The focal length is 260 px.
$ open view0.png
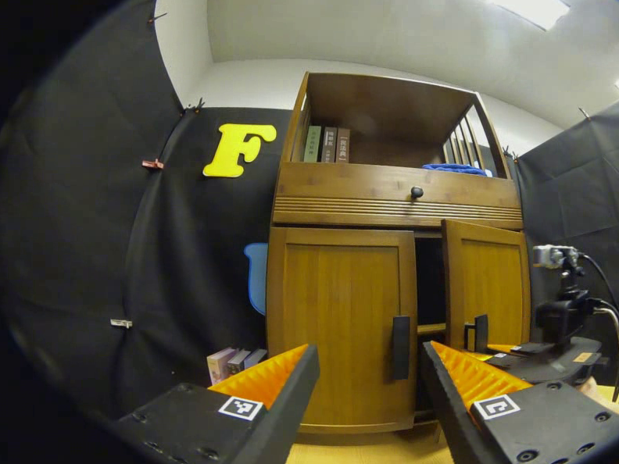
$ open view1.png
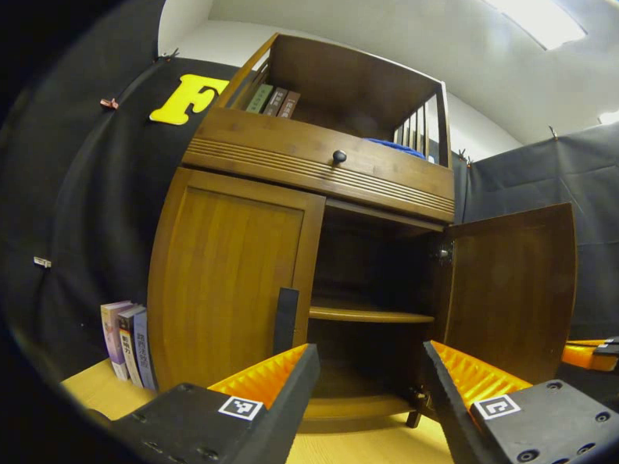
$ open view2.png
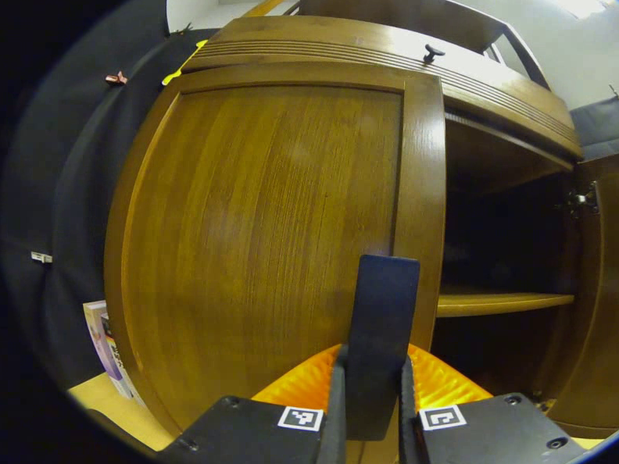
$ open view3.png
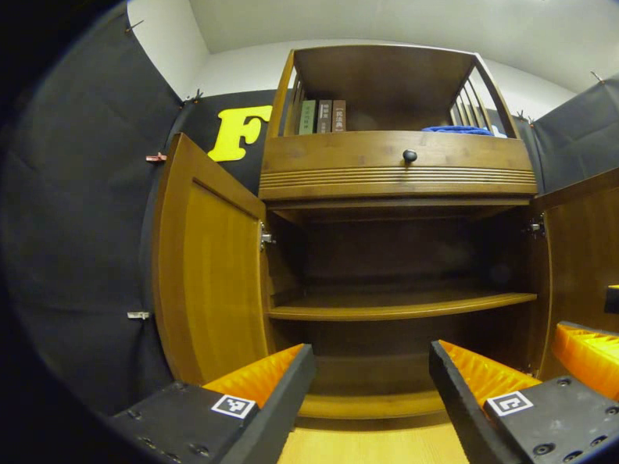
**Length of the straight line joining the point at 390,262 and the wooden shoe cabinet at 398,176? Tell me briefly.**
About 16.1 inches apart.

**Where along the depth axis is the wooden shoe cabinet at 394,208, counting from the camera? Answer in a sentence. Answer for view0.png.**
The wooden shoe cabinet at 394,208 sits about 18.5 inches away.

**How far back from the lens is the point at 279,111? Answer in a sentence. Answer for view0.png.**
The point at 279,111 sits about 44.3 inches away.

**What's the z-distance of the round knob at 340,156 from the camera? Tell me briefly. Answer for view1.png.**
About 17.3 inches.

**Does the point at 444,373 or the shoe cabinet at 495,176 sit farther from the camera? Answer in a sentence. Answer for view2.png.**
That's the shoe cabinet at 495,176.

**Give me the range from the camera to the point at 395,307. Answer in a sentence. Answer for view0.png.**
I'd say 16.9 inches.

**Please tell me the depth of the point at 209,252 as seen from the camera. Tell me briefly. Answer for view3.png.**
Looks like 10.3 inches.

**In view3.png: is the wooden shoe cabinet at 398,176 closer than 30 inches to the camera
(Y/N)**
Y.

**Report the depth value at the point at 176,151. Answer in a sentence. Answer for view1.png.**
The point at 176,151 sits about 31.2 inches away.

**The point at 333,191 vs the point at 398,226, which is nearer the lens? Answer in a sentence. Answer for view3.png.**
The point at 333,191 is nearer the lens.

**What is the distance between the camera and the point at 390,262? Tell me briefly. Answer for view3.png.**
Estimated at 29.3 inches.

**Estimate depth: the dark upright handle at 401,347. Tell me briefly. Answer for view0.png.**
Maybe 15.3 inches.

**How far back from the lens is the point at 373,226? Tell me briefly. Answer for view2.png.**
6.4 inches.

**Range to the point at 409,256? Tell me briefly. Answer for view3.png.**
About 28.7 inches from the camera.

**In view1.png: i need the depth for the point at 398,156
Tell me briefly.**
About 18.9 inches.

